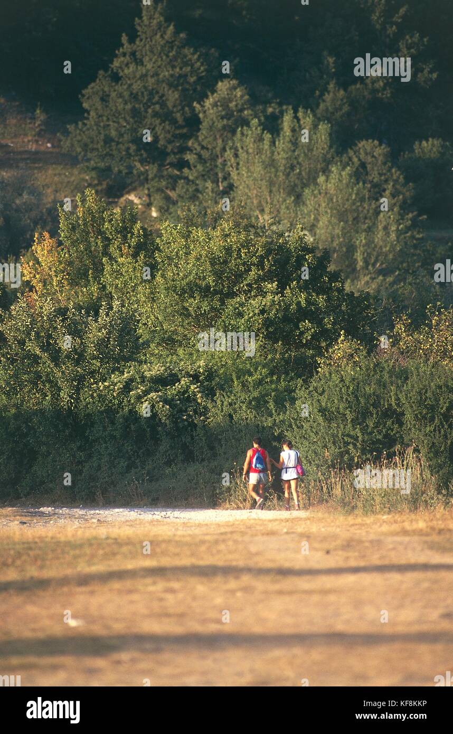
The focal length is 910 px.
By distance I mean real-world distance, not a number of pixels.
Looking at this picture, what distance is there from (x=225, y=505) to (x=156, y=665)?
14910 millimetres

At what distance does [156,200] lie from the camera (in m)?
68.5

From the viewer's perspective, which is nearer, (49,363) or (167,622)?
(167,622)

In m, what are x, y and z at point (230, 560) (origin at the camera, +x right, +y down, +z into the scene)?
(0.05, 2.51, 11.82)

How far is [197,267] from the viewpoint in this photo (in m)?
31.8

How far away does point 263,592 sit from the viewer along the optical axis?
10.1m

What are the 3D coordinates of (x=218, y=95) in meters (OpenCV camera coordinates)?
(-0.58, -20.52, 69.06)

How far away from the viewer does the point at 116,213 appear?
44031mm

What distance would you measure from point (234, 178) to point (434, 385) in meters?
44.0

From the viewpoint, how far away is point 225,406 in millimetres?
25703

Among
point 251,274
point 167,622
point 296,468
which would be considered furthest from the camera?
point 251,274

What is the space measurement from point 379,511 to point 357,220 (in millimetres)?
43787

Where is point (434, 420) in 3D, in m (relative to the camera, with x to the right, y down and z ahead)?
(5.09, 1.31, 22.30)

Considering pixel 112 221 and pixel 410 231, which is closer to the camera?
pixel 112 221

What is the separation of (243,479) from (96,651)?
14605 millimetres

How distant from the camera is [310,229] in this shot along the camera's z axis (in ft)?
189

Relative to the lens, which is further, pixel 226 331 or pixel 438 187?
pixel 438 187

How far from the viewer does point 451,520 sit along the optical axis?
15.3 metres

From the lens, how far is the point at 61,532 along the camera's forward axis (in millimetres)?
15773

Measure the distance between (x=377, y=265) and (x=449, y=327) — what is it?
25075 millimetres

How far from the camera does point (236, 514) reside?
2027 centimetres

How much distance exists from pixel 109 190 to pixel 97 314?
37.5 metres
